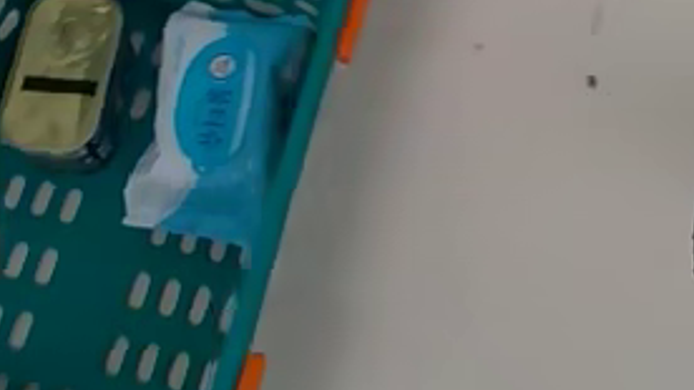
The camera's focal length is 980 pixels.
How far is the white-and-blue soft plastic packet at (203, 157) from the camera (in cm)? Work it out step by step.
Actual size ≈ 13.4 cm
Endpoints: (184, 236), (240, 14)
Size in pixels = sqrt((240 - 184)^2 + (236 - 14)^2) = 229 px
Depth = focal length * actual size / size in pixels = 980 * 13.4 / 229 = 57.3 cm
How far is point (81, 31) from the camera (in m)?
0.580
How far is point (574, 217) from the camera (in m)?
0.448
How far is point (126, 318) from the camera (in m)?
0.557
